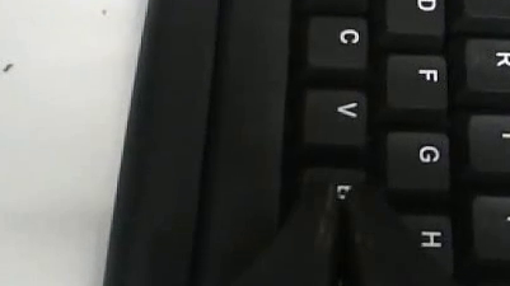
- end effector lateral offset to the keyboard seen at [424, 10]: Right 0.02 meters
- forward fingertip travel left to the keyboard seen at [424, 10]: 0.05 meters
